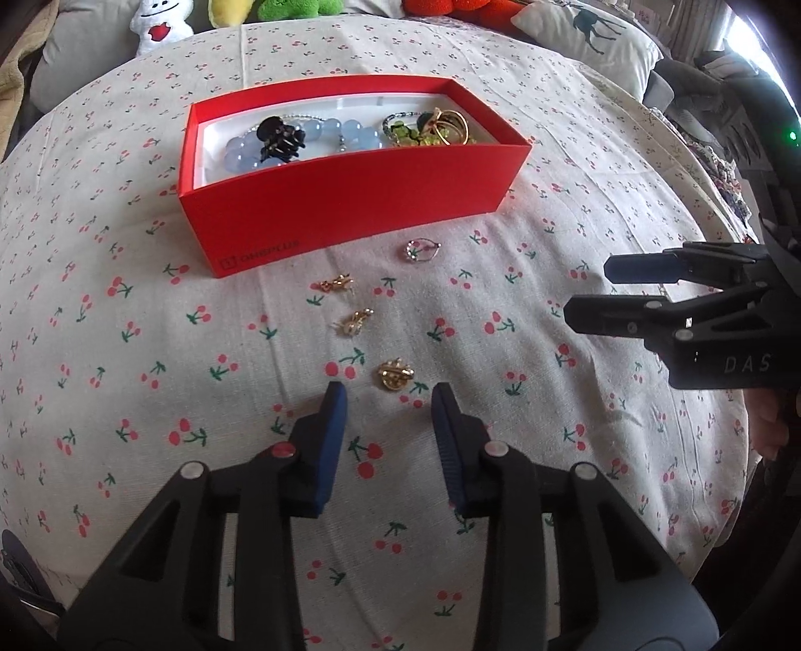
Is the gold brooch at pixel (396, 373) more than 0.03 m in width? Yes or no?
Answer: no
Find the distance between the gold brooch at pixel (396, 373) and the camera. Round it.
Answer: about 0.13 m
Camera-to-bed at pixel (150, 401) range? Round it.
Answer: about 0.10 m
distance camera the red box at pixel (351, 201)
Round it.
Answer: about 0.13 m
